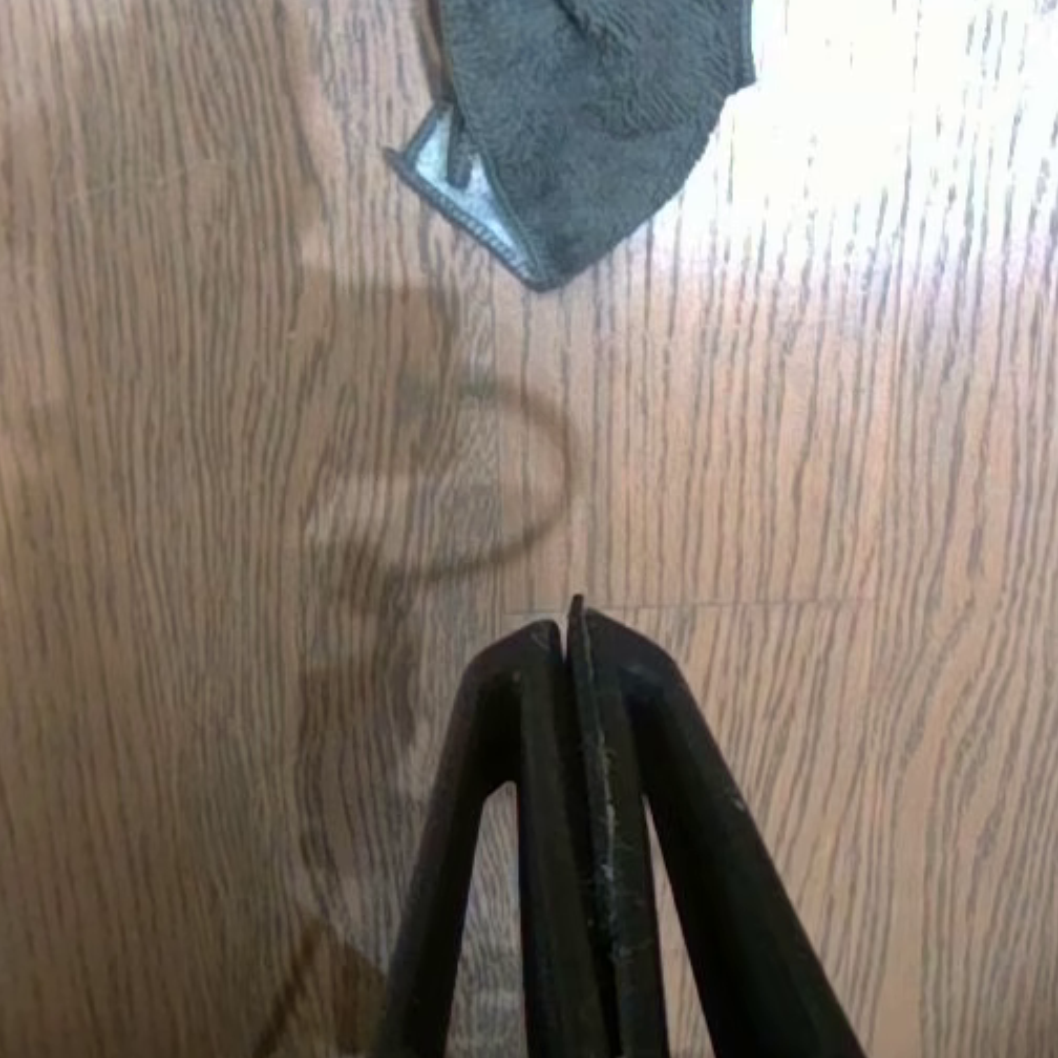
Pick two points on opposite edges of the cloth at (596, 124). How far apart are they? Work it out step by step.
Actual size ≈ 8.7 cm
Opposite edges: (420, 124), (716, 124)
Size in the image = 716 - 420 = 296 px
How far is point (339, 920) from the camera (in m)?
0.518
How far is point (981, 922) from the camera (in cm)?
51.2
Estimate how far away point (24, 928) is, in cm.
52.5
